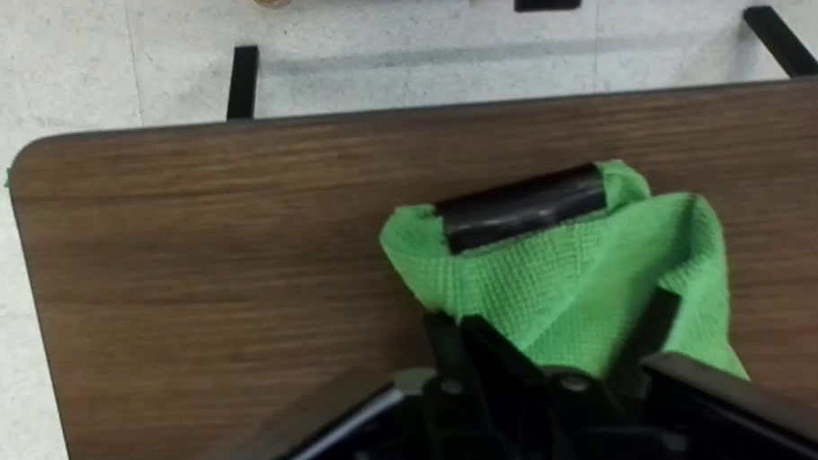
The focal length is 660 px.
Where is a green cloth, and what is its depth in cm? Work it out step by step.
Position in the image: (559, 284)
Edge pixels: (397, 270), (726, 268)
Size in the image = sqrt((726 - 397)^2 + (270 - 268)^2) = 329 px
Physical size: about 9.8 cm
Distance from the camera = focal length * physical size / size in the image = 660 * 9.8 / 329 = 19.7 cm
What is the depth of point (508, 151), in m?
0.207
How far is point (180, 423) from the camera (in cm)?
24.0
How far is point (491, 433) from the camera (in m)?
0.104
